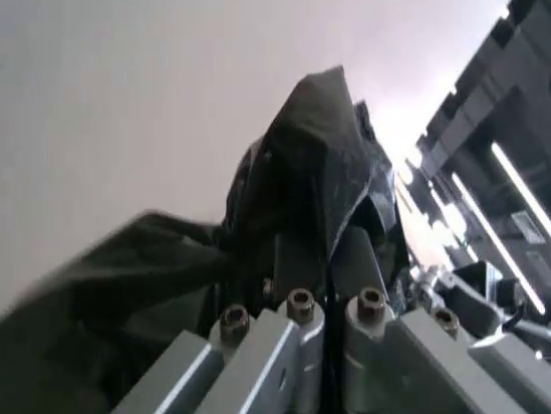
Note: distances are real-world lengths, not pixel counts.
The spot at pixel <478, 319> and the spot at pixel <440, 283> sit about 3.5 centimetres from each other.
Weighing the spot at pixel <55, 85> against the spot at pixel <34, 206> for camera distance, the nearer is the spot at pixel <55, 85>.
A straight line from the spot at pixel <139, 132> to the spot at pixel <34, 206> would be 15.5 centimetres long.
